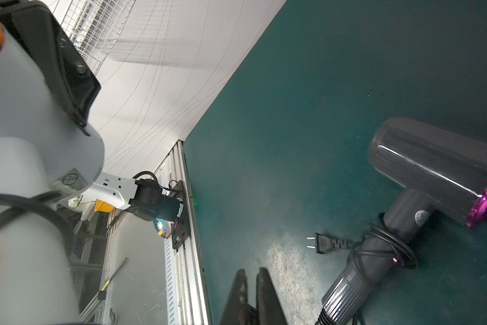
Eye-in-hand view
Tell me which way, left or right, the TCP should go for the grey hair dryer @ <455, 173>. Right.
How much farther forward along the gripper's pointing direction is the grey hair dryer @ <455, 173> than the fingertips? 4.4 in.
